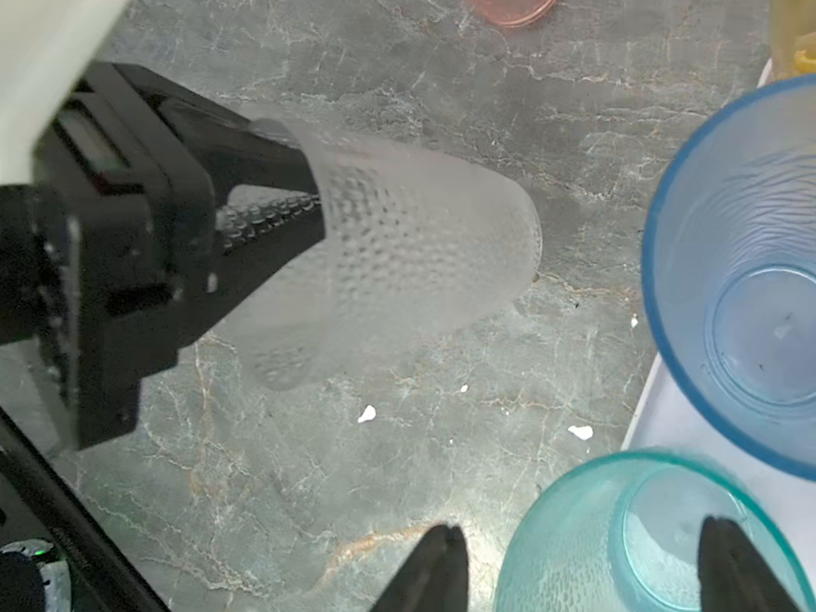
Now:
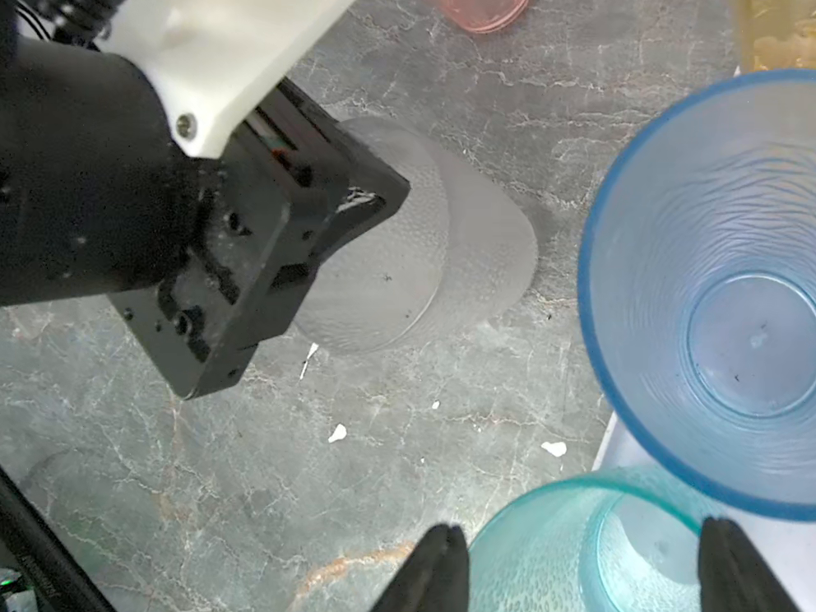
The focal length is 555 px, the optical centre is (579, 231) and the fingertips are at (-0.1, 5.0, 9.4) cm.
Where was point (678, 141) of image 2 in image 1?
[730, 137]
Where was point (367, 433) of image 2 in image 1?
[396, 414]
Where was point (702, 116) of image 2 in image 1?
[754, 115]
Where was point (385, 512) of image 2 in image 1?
[414, 490]
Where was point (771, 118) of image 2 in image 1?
out of view
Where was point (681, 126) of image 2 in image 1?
[735, 124]
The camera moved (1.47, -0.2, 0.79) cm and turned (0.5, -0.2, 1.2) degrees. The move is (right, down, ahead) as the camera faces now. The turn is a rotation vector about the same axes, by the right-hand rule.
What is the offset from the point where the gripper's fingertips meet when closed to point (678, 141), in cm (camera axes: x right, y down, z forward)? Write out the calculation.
In image 1: (730, 137)
Lens distortion: small
Without the rotation = (730, 137) rotated by (-0.5, 0.2, -1.2) degrees = (730, 139)
Shift in x = 730 - 678 = 52 px
Pixels from centre = 730 - 579 = 151 px
Depth = (focal length × move right - pixels from centre × move ahead) / shift = (555 × 1.47 - 151 × 0.79) / 52 = (815.85 - 119.29) / 52 = 696.56 / 52 = 13.4 cm
Right of the camera ≈ 2.4 cm
Down from the camera ≈ -2.0 cm
Offset = (right, down, depth) - fingertips = (2.4, -2.0, 13.4) - (-0.1, 5.0, 9.4) = (2.5, -7.0, 4.0) cm
Between the fingers? no
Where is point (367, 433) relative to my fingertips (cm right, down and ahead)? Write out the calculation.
In image 1: (396, 414)
Lens distortion: small
Without the rotation = (396, 414) rotated by (-0.5, 0.2, -1.2) degrees = (402, 423)
Shift in x = 402 - 367 = 35 px
Pixels from centre = 402 - 579 = -177 px
Depth = (focal length × move right - pixels from centre × move ahead) / shift = (555 × 1.47 - (-177) × 0.79) / 35 = (815.85 - (-139.83)) / 35 = 955.68 / 35 = 27.3 cm
Right of the camera ≈ -10.4 cm
Down from the camera ≈ 9.3 cm
Offset = (right, down, depth) - fingertips = (-10.4, 9.3, 27.3) - (-0.1, 5.0, 9.4) = (-10.3, 4.3, 17.9) cm
Between the fingers? no
